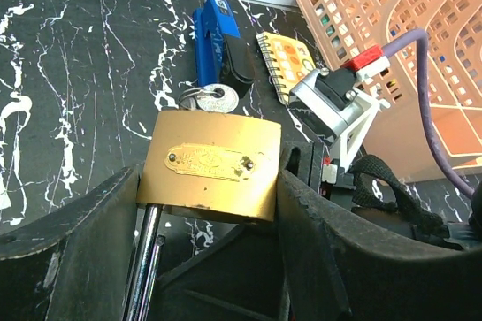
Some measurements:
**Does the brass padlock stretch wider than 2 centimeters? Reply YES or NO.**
YES.

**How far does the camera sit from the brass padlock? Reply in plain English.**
Along the camera's viewing axis, the brass padlock is 14.2 centimeters out.

